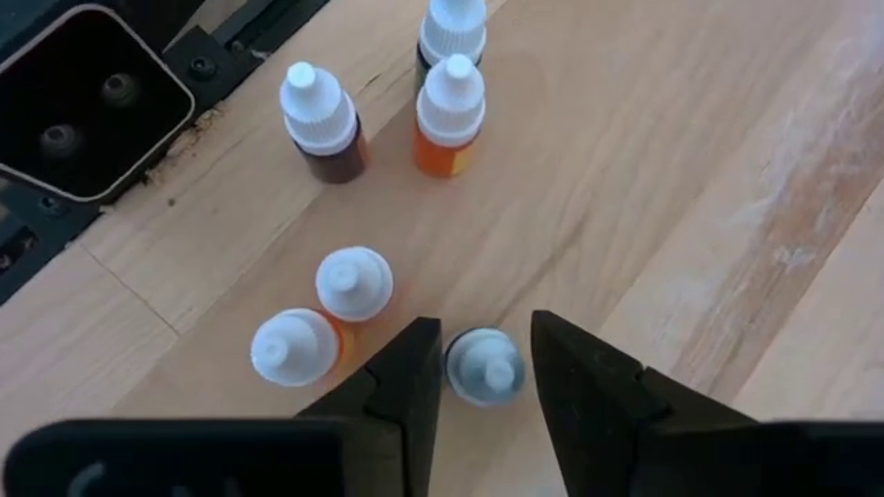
Horizontal and vertical move so the jaws point at the orange bottle at 452,91, in centimeters? Tell me briefly. Jog 0.9 cm left and 5.4 cm up.
The white-capped bottle at 452,33 and the white cap at 354,275, which one is more close to the robot fingers? Tell me briefly. The closer one is the white cap.
Ignoring left-right and up-down, how far ahead of the fingers along the tool axis is the orange bottle at 452,91, in centimeters? Tell me briefly. Roughly 1.4 cm.
